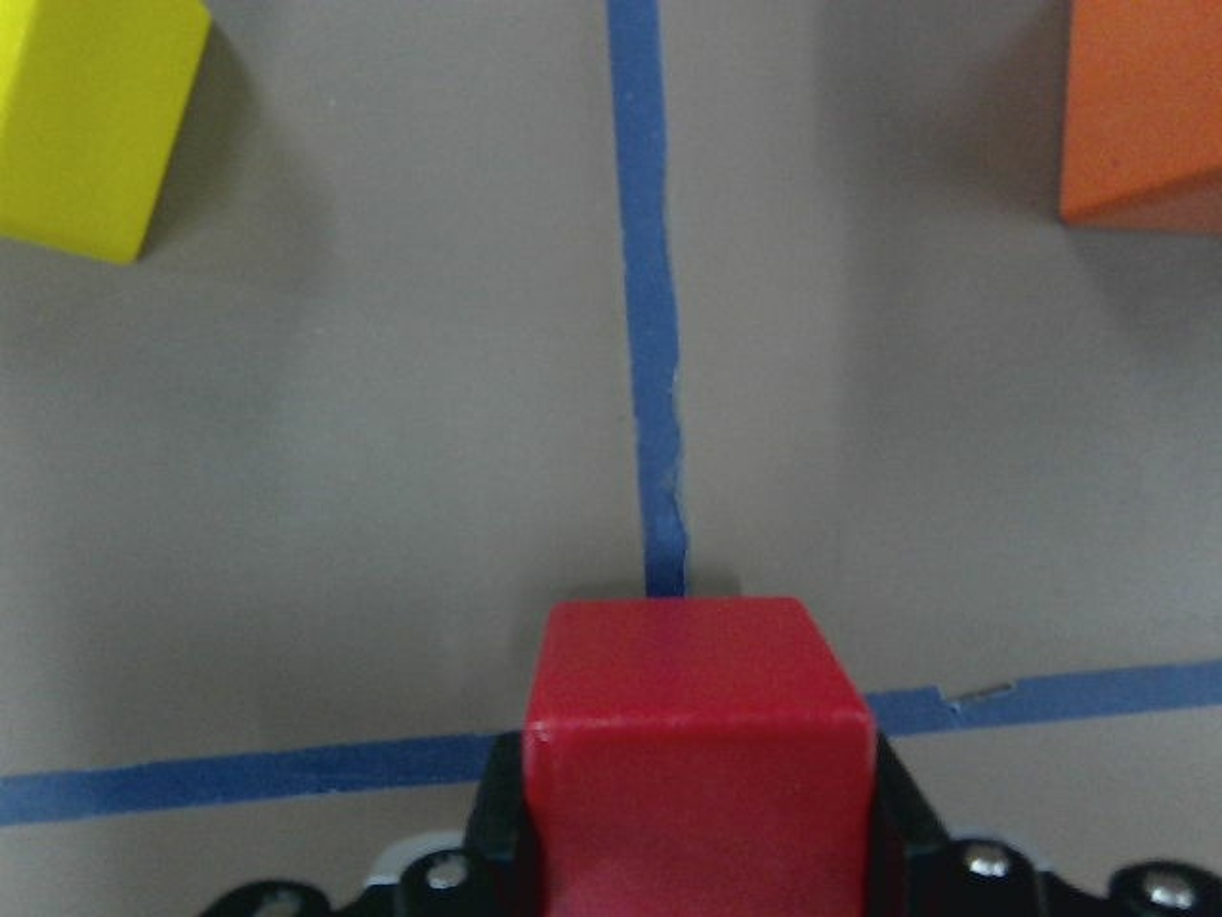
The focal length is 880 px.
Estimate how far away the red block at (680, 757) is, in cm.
12.8
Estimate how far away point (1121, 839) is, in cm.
18.6
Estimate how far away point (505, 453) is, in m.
0.175
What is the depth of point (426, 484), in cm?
17.5
